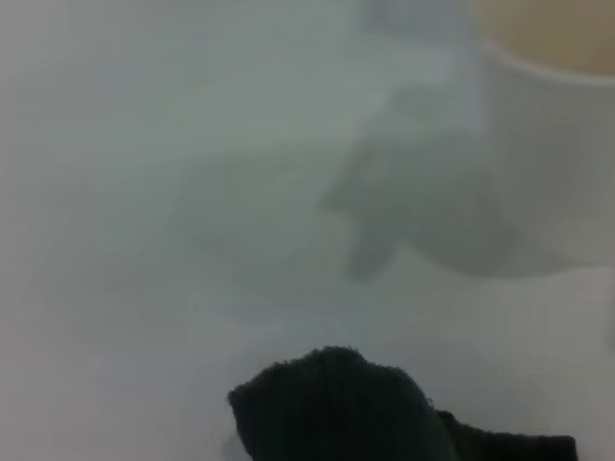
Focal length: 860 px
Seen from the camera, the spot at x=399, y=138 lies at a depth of 11 inches.
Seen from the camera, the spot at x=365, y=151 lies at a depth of 11 inches.
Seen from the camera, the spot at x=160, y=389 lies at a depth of 10 inches.
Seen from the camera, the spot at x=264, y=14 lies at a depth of 13 inches.
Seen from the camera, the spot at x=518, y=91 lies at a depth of 8 inches.
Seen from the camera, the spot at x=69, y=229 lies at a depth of 11 inches.
